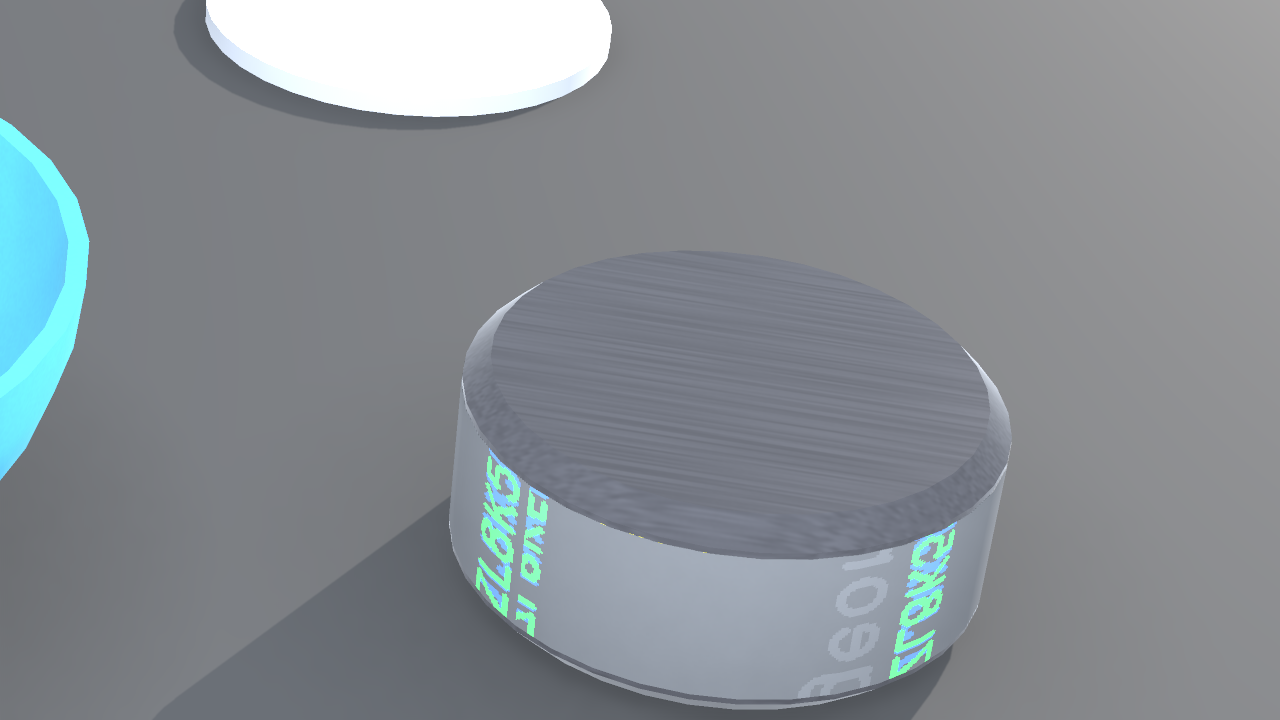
> The can near (726, 478): more than 8 inches from the lens or not? Return a boolean.
True
> Camera distance of the surface at (484, 1)?
24.9 inches.
> How far from the camera would you say the surface at (495, 607) is?
17.3 inches.
